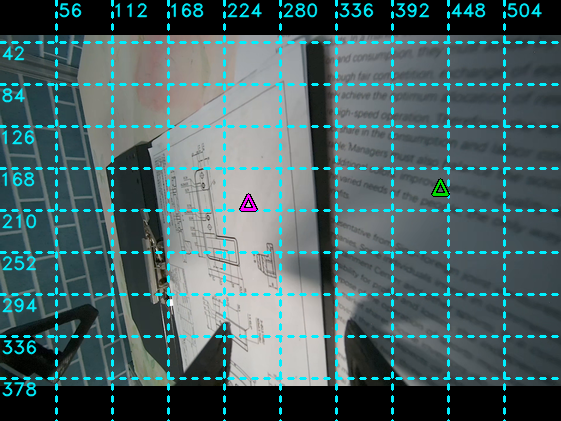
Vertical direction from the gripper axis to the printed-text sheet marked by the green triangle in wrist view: up
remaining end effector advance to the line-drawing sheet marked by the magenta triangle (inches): 2.3
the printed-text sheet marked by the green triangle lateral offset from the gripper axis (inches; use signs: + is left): -2.2
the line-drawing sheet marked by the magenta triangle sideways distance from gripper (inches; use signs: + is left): +0.9
